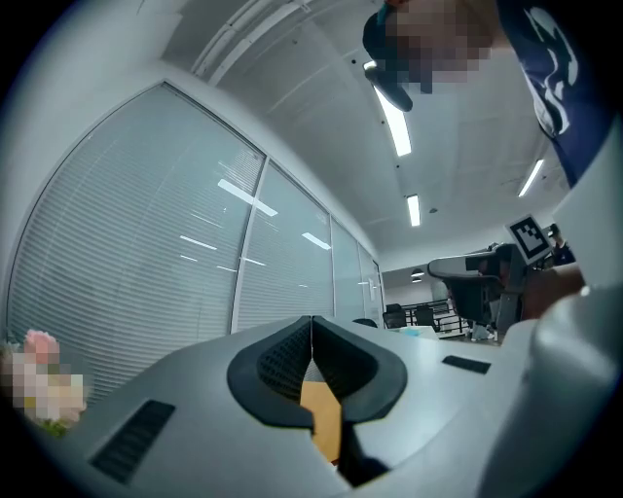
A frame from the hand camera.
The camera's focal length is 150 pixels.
what's the real distance point 271,116 to point 394,235
No need to be exact. Say it as you would aloud. four hundred twenty-five centimetres
Compared with point 217,230, is point 271,116 closer to the camera? True or false? false
Is point 235,160 out past 150 centimetres from the camera? True or false? false
Range to point 394,235? No need to be exact. Say it as you would aloud. four hundred ten centimetres
From where the camera stands, is point 193,151 or point 286,133 closer? point 193,151
